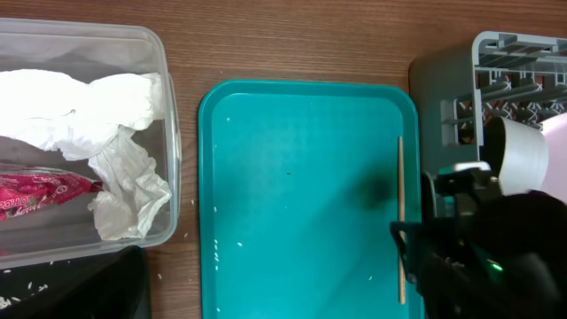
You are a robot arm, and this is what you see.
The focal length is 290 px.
Operator: How much do the fingers need to go left or right to get in line with the teal tray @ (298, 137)? Report lengths in cm. Return JSON. Positive means right.
Robot: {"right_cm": 1.8}
Operator: fingertips—the red wrapper distance? Report lengths in cm. Return JSON.
Robot: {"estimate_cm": 25.6}
Operator: Would the gripper still be short of the teal tray after advancing 60 cm in the direction it points? Return JSON.
Robot: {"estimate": false}
